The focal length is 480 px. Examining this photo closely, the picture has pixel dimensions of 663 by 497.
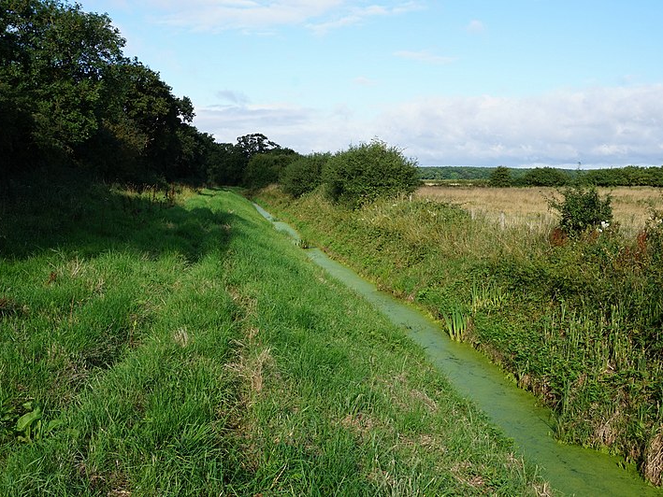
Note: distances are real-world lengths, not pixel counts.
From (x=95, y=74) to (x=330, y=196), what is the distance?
1367cm

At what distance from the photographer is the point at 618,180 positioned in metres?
49.9

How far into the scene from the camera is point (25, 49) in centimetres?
2008

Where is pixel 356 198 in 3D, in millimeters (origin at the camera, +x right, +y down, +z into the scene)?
(1211, -2420, 23236)

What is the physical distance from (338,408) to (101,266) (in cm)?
472

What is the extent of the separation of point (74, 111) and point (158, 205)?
21.0 feet

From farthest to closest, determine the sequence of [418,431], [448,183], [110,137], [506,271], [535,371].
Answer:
[448,183]
[110,137]
[506,271]
[535,371]
[418,431]

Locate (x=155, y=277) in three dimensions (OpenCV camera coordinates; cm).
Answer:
(-278, 47, 750)

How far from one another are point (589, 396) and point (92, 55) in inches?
1007

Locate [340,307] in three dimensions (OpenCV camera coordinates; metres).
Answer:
(0.17, 1.09, 8.85)

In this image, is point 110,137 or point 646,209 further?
point 110,137

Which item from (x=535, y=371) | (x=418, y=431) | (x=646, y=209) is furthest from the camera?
(x=646, y=209)

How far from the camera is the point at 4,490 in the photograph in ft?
9.20

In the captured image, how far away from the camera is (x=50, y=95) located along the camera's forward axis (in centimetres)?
2069

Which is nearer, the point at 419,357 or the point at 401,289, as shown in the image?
the point at 419,357

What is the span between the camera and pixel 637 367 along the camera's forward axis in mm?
6032

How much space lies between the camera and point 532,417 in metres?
6.28

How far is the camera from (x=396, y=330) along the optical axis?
8.44m

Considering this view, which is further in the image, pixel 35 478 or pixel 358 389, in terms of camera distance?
pixel 358 389

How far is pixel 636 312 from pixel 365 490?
16.7 ft

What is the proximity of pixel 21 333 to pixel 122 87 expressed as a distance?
2453 cm

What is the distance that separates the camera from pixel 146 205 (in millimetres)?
16606

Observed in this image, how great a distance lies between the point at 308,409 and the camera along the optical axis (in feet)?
13.7
